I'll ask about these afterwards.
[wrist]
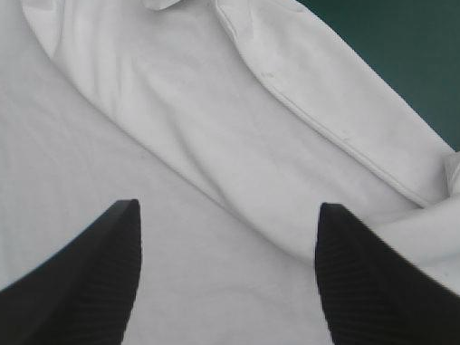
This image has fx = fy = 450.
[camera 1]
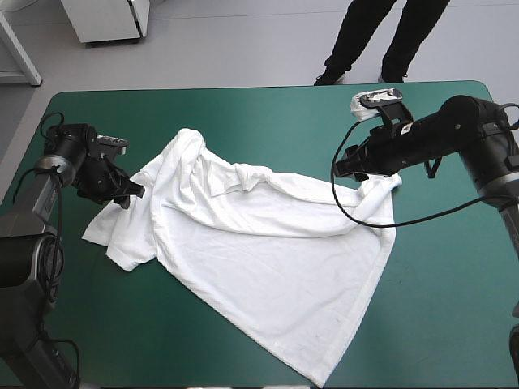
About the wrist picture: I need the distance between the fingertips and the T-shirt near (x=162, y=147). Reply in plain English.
Straight-line range from the fingertips to the T-shirt near (x=162, y=147): 236 mm.
